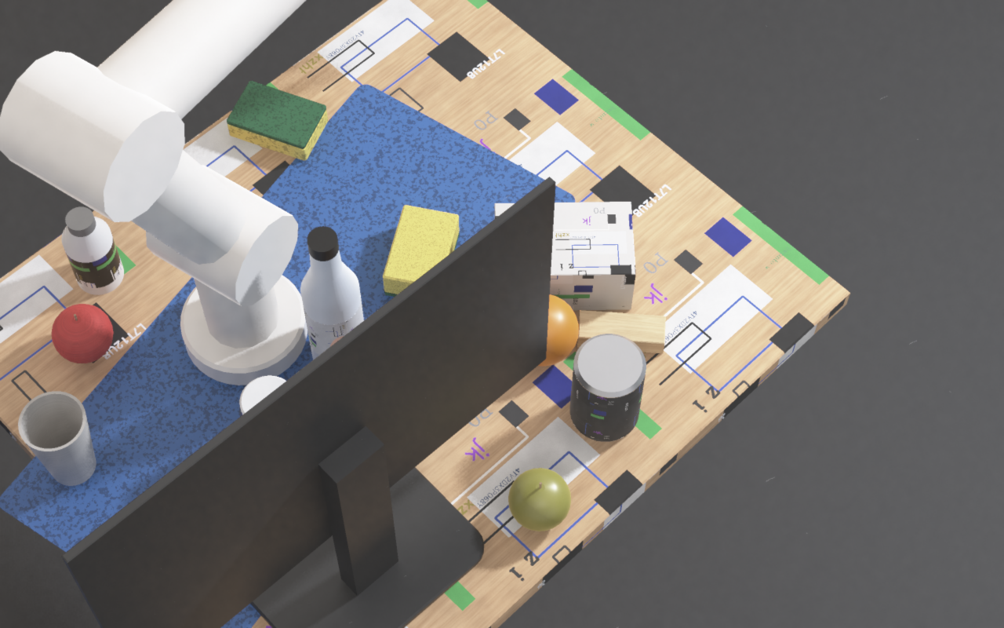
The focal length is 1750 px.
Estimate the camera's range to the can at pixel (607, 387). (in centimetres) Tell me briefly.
Estimated at 176 cm.
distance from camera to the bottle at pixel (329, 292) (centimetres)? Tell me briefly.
The camera is 176 cm from the bottle at pixel (329, 292).
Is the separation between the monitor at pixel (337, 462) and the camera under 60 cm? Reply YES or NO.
NO.
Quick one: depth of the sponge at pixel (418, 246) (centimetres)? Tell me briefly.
The depth is 193 cm.
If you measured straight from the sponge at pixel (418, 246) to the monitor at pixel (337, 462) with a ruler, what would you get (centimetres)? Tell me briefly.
Approximately 45 cm.
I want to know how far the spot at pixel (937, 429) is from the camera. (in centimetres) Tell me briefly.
I'd say 282 cm.
